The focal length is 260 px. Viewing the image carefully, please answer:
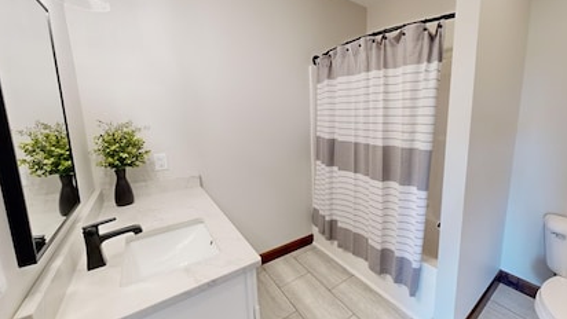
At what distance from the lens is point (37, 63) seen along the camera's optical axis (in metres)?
1.10

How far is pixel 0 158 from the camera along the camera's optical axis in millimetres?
757

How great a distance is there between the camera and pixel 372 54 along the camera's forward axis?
4.94 ft

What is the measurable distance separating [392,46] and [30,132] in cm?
153

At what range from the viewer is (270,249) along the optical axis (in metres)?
2.35

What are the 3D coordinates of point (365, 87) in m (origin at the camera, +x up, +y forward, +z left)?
(0.48, 1.60, -0.57)

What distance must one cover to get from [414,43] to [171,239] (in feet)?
5.23

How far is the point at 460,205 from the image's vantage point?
43.7 inches

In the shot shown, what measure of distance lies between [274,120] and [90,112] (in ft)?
3.56

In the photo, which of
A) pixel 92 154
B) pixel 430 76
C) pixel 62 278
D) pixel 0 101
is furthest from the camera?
pixel 92 154

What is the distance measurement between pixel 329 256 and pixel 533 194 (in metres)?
1.62

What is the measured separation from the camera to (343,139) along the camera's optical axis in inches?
73.3

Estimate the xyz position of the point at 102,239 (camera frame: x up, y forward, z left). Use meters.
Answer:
(-0.29, 1.15, 0.62)

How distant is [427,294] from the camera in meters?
1.39

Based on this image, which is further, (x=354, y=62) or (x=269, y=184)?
(x=269, y=184)

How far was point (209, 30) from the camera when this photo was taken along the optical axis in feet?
6.12

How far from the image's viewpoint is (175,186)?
192cm

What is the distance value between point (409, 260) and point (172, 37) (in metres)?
2.00

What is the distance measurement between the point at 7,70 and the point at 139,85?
0.95 meters

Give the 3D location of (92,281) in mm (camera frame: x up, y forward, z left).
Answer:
(-401, 1055, 589)

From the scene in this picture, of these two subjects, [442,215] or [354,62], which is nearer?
[442,215]

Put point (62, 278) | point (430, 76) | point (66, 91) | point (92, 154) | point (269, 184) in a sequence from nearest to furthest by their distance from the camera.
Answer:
point (62, 278) → point (430, 76) → point (66, 91) → point (92, 154) → point (269, 184)

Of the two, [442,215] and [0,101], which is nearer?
[0,101]
